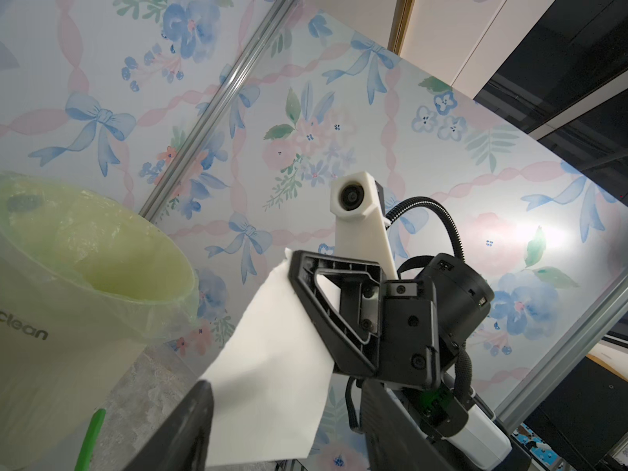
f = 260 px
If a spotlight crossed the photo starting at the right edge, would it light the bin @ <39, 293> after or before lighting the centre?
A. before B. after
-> B
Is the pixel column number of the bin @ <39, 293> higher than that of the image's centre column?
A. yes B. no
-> B
